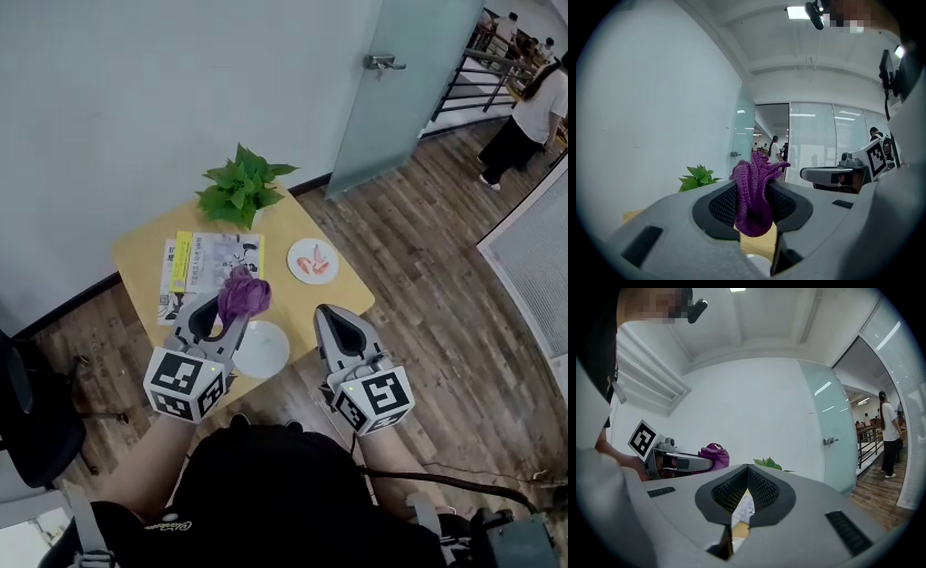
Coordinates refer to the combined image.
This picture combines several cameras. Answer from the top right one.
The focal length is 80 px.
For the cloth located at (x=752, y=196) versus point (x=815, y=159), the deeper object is point (x=815, y=159).
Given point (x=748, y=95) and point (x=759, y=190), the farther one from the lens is point (x=748, y=95).
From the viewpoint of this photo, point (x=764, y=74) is 218.7 centimetres away.
